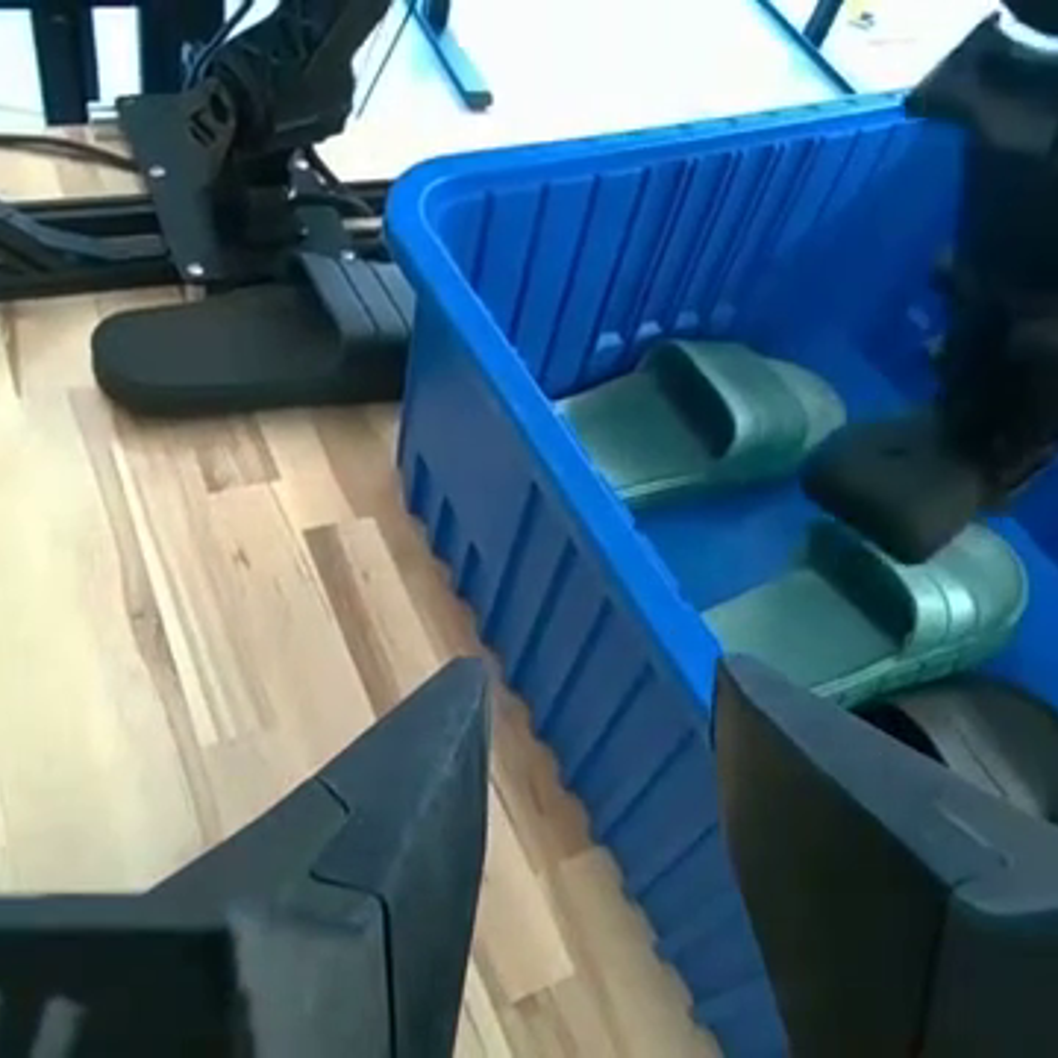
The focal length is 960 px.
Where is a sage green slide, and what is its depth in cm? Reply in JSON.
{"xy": [712, 424], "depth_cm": 60.4}
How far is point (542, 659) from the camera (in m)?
0.478
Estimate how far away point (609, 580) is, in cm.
34.8
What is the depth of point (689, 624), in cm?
33.3
